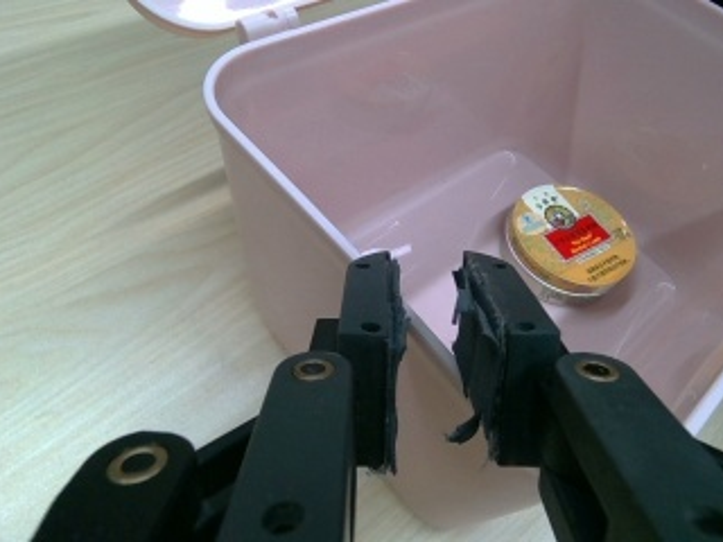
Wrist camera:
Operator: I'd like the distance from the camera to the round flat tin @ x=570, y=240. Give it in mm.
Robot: 252mm
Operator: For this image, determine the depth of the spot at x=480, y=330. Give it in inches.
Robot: 3.4in
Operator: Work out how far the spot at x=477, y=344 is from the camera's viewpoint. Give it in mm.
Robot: 86mm
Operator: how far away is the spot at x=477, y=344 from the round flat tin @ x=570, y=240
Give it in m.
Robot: 0.190m
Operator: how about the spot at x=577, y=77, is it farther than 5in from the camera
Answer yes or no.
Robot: Yes
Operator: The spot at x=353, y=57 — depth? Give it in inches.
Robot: 7.8in
